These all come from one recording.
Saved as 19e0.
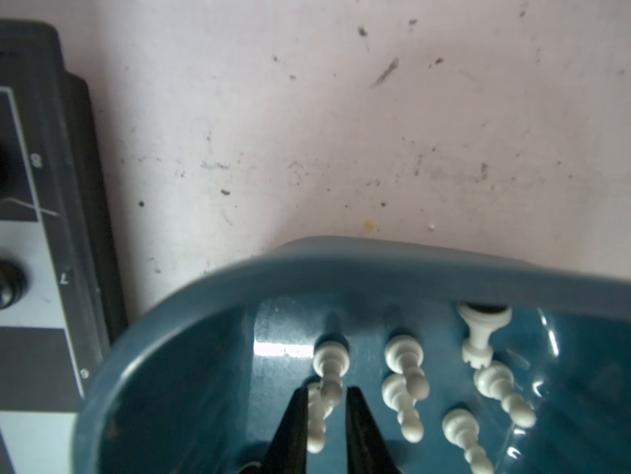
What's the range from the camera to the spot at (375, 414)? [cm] 12.1 centimeters
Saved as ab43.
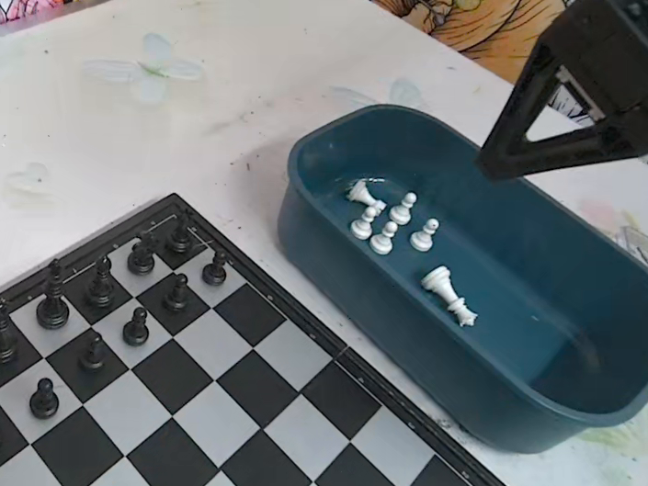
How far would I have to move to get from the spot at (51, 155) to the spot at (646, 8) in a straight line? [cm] 37.2 centimeters
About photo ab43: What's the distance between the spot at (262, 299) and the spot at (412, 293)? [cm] 9.1 centimeters
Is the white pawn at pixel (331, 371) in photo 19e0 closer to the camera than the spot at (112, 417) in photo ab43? Yes
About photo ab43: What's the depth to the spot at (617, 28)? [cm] 29.9 centimeters
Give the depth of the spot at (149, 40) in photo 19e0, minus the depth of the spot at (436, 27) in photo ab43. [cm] -78.3 centimeters
